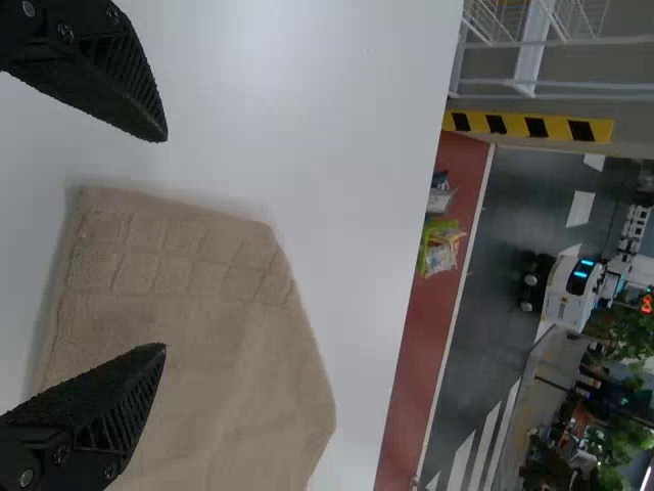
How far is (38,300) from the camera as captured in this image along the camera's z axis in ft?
0.750

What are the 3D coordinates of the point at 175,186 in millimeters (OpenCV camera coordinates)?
(-104, -38, 275)

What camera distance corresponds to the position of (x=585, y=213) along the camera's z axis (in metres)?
6.774

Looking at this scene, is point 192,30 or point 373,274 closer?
point 192,30

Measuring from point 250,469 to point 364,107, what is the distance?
381mm

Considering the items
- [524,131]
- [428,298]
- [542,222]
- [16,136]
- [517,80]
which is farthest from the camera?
[542,222]

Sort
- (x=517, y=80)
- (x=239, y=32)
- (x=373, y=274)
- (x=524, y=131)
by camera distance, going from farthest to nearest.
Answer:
(x=524, y=131) → (x=517, y=80) → (x=373, y=274) → (x=239, y=32)

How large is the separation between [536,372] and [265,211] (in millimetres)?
7093

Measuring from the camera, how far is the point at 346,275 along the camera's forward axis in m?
0.456

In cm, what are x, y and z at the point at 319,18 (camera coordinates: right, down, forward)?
(-0.6, -18.7, 33.4)

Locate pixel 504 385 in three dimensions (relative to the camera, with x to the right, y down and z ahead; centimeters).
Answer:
(230.9, 186.3, 517.2)

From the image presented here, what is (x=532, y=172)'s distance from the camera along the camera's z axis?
3834 millimetres

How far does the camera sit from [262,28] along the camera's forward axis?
0.295 meters

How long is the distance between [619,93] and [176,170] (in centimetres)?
198.9

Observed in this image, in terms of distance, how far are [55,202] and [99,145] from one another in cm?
4.0

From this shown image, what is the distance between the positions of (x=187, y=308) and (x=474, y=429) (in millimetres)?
5074

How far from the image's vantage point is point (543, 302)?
452.2 cm

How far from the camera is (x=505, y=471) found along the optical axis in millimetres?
6661

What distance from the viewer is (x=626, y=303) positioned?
8.210m

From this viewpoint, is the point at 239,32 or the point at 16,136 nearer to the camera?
the point at 16,136

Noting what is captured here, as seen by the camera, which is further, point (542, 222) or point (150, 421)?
point (542, 222)

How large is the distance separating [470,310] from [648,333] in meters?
6.505

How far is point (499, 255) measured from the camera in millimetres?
3632
